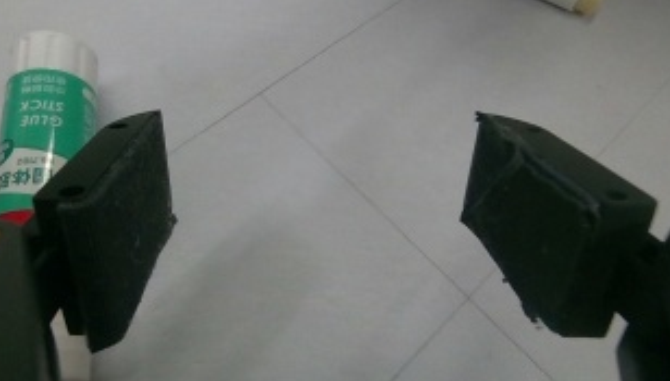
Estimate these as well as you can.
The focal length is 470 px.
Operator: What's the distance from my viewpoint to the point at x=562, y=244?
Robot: 3.2 inches
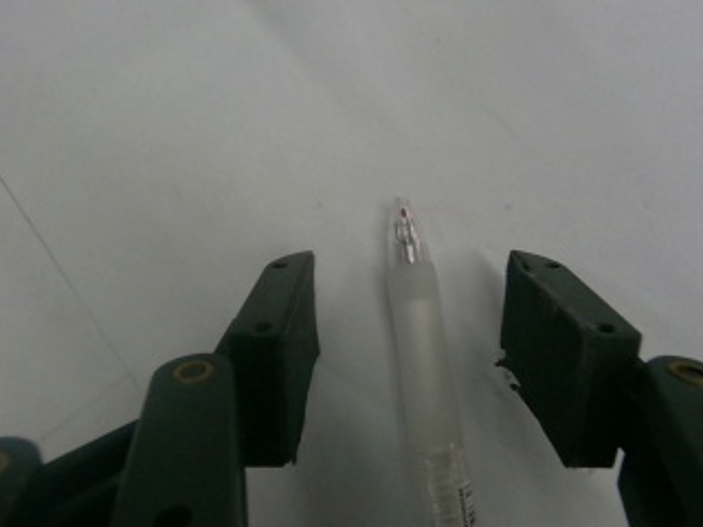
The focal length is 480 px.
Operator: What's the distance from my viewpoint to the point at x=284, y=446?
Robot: 2.9 inches
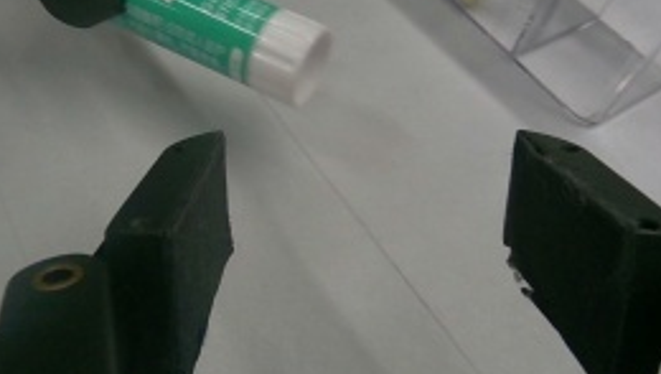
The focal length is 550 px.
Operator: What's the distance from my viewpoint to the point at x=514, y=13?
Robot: 8.4 inches
